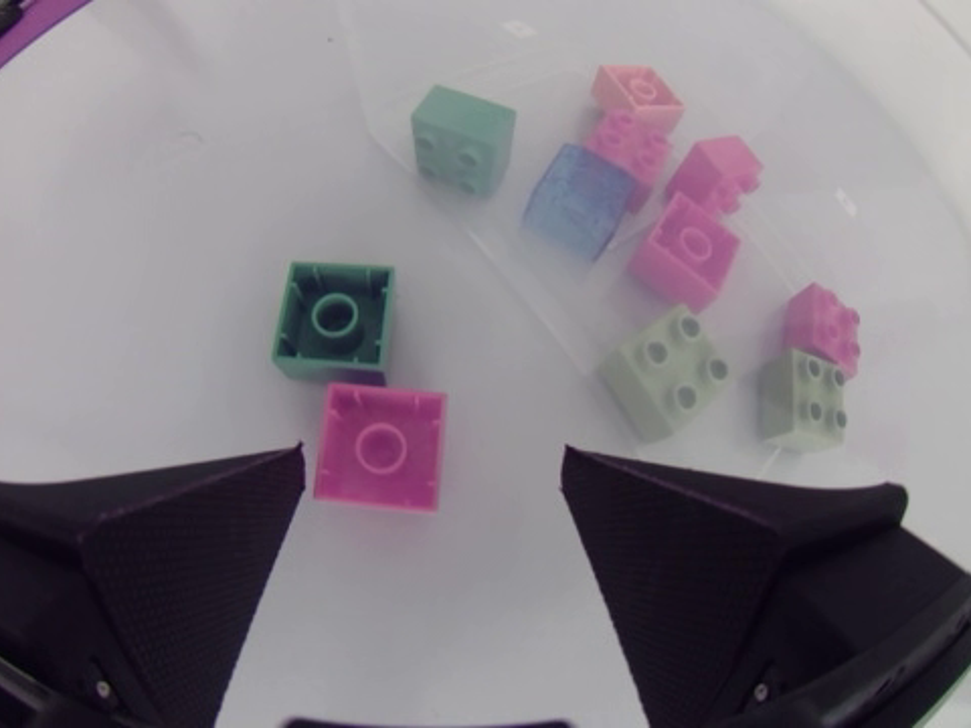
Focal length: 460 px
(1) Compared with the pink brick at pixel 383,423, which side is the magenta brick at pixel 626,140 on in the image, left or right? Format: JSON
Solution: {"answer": "right"}
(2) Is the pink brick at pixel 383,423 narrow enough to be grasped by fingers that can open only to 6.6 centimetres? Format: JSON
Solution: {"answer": true}
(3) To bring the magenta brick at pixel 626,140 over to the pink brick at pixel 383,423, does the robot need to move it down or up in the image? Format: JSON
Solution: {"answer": "down"}
